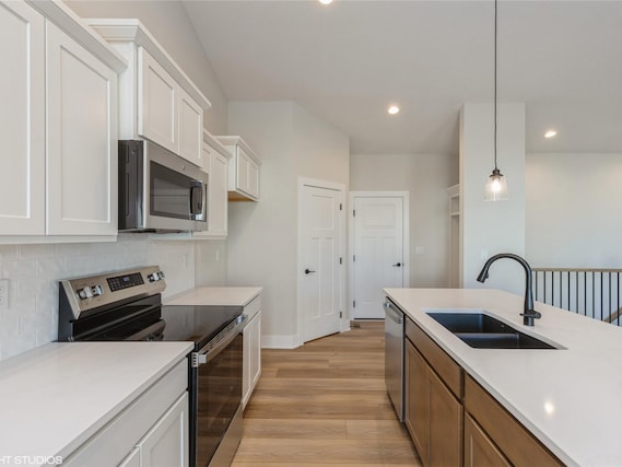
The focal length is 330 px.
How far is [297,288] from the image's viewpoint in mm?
4038

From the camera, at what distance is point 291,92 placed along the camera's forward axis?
382cm

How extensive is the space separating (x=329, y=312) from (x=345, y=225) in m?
1.23

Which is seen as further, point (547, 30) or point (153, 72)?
point (547, 30)

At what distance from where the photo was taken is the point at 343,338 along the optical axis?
14.3 feet

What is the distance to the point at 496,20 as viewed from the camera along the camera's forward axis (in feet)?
9.10

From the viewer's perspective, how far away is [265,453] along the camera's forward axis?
2.08 m

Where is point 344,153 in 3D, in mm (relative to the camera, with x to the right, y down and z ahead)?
(494, -1144, 4706)

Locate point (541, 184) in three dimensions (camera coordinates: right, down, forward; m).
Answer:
(3.62, -0.77, 5.00)

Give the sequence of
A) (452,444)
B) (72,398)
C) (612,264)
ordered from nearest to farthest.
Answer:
(72,398)
(452,444)
(612,264)

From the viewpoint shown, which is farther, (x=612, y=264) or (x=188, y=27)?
(x=612, y=264)

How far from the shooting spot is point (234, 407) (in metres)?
1.98

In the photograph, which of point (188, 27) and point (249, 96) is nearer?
point (188, 27)

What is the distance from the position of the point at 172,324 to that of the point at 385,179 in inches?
168

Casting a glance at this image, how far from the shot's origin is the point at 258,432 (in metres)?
2.30

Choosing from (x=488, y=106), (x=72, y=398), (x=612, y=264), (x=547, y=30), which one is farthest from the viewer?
(x=612, y=264)

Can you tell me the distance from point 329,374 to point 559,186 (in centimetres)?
460

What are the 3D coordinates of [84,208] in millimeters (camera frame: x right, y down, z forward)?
(-813, -91, 1224)

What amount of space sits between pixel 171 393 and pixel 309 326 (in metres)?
3.03

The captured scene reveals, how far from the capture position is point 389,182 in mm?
5332

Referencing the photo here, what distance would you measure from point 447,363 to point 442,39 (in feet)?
9.63

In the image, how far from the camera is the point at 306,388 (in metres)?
2.92

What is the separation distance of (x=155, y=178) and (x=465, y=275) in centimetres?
332
